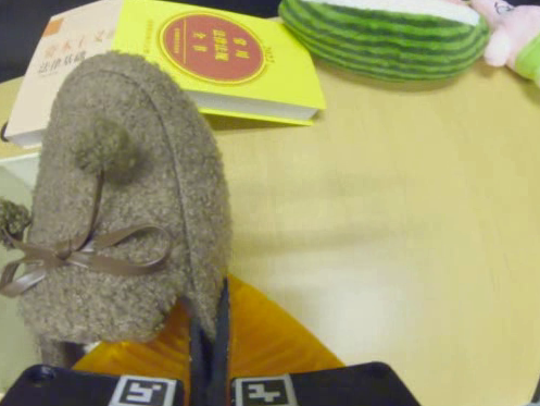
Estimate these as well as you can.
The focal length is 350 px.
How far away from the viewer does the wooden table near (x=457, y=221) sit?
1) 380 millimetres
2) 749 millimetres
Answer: 1) 380 millimetres
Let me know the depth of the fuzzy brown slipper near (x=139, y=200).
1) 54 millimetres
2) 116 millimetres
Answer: 2) 116 millimetres
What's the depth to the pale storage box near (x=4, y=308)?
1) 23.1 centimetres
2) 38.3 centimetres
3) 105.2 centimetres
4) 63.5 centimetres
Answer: 1) 23.1 centimetres
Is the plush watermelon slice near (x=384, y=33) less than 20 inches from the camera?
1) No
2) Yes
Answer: 2) Yes
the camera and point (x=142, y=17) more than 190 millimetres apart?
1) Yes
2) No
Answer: 1) Yes
